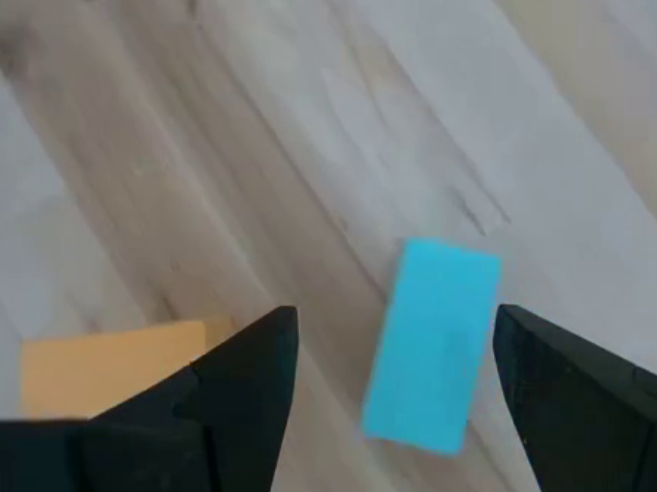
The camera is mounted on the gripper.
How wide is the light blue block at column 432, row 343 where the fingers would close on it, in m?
0.031
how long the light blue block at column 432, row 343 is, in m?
0.060
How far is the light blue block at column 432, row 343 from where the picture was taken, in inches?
5.6
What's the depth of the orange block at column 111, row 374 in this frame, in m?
0.145
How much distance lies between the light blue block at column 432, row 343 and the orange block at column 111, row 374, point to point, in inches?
3.9
